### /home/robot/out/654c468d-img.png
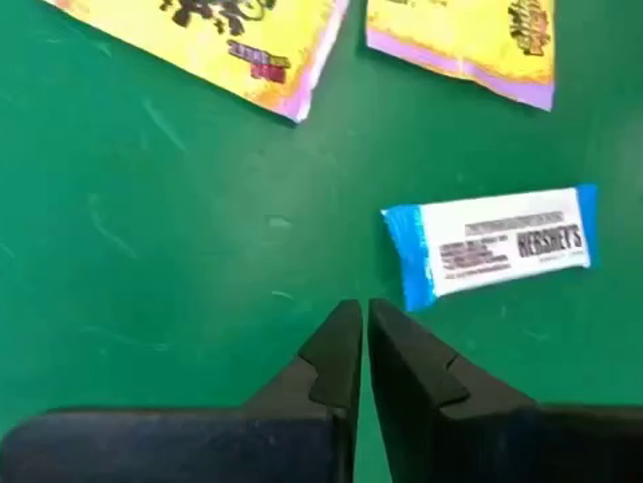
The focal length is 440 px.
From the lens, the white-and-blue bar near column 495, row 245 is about 147 millimetres away.
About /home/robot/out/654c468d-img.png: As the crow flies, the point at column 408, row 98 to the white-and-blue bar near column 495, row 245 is 59 millimetres.
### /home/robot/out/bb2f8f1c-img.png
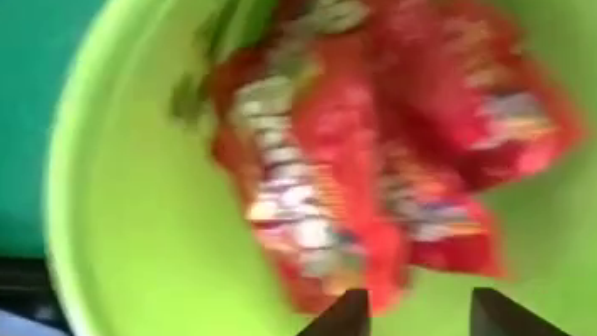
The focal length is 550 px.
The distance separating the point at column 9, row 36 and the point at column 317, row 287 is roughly 132 millimetres.
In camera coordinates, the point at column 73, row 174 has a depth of 98 millimetres.
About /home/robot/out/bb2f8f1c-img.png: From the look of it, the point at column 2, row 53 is 199 millimetres from the camera.
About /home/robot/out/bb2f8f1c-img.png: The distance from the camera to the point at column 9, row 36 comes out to 196 millimetres.
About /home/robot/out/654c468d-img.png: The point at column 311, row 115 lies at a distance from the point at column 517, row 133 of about 86 millimetres.
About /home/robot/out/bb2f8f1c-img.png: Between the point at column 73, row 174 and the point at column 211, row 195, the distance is 54 millimetres.
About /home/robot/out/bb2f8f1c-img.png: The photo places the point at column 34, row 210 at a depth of 225 millimetres.
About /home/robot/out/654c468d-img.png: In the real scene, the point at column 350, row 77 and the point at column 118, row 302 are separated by 100 millimetres, point to point.
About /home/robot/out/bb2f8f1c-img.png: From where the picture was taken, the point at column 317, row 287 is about 149 millimetres away.
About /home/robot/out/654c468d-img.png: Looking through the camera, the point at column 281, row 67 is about 134 millimetres away.
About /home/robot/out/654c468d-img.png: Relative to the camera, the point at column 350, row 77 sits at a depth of 146 millimetres.
